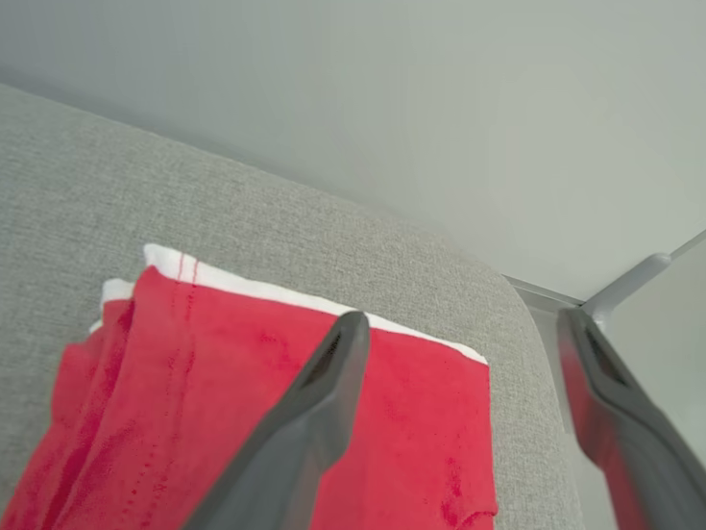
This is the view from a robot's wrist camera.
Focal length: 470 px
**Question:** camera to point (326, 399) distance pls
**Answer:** 85 millimeters

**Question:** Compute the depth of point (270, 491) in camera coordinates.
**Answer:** 70 millimeters

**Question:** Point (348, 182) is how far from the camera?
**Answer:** 624 millimeters

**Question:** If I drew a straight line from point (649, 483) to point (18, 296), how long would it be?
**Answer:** 196 millimeters

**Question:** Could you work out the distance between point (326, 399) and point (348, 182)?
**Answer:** 554 millimeters

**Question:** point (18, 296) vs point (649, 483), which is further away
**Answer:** point (18, 296)

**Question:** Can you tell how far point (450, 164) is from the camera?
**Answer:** 592 millimeters

